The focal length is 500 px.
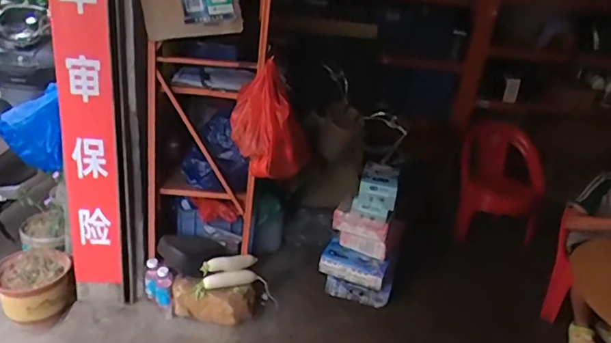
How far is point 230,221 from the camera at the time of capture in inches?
92.11

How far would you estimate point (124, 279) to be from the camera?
2135 mm

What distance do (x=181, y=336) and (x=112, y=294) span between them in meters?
0.376

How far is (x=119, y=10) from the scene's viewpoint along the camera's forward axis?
5.472ft

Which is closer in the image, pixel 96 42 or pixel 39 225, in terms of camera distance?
pixel 96 42

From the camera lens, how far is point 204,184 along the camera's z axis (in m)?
2.141

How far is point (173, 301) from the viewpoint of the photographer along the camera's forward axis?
2.086 metres

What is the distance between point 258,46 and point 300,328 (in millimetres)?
1135

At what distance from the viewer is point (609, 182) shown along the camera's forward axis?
229.5 centimetres

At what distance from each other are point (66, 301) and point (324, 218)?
139.1cm

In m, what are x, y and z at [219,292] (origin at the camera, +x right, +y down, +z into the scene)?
(-0.361, 0.503, 2.100)

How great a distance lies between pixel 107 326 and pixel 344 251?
3.644 feet

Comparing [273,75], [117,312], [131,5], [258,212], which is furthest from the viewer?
[258,212]

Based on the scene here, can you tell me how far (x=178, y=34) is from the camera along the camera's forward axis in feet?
5.896

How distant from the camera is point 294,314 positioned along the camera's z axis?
2171mm

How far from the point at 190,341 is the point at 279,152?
2.756ft

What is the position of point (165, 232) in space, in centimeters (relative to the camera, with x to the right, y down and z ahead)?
(-61.0, 26.7, 219.7)

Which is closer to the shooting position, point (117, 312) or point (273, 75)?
point (273, 75)

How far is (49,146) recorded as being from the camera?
7.383 feet

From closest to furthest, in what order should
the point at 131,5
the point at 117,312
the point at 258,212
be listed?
the point at 131,5, the point at 117,312, the point at 258,212

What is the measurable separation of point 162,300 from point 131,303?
0.567ft

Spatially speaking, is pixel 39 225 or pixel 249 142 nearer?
pixel 249 142

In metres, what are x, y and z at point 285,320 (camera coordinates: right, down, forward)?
(-0.086, 0.634, 2.137)
